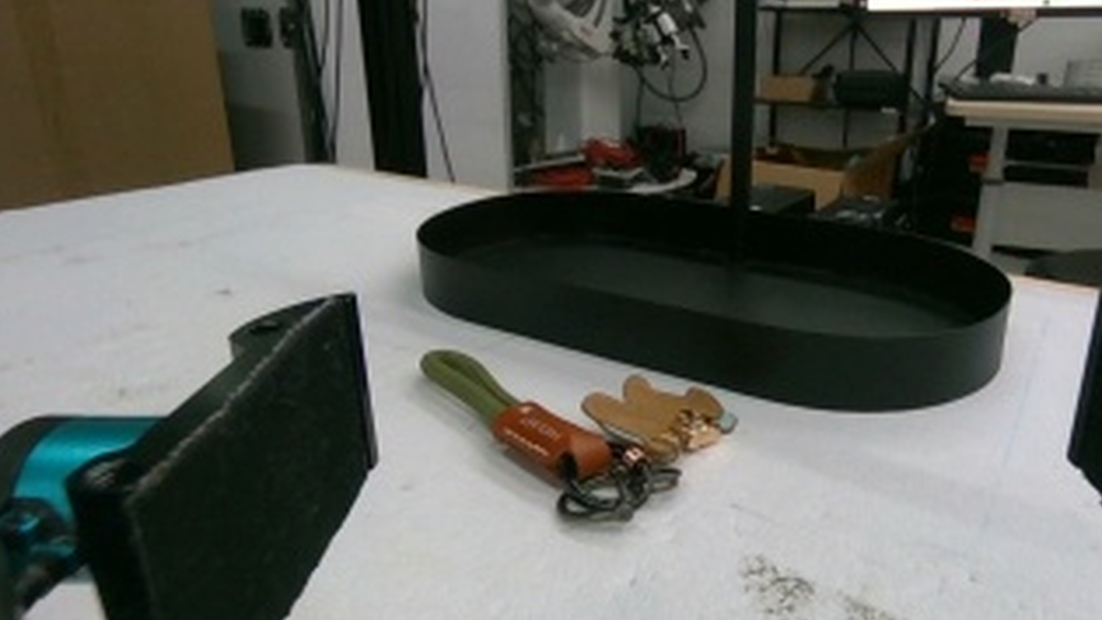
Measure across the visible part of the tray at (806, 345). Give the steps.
Real size ≈ 25.4 cm
Edge pixels: (421, 254), (1003, 341)
Apparent size = √((1003 − 421)² + (341 − 254)²) = 588 px
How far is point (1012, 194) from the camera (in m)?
1.74
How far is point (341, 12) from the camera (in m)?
1.85
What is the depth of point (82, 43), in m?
1.74
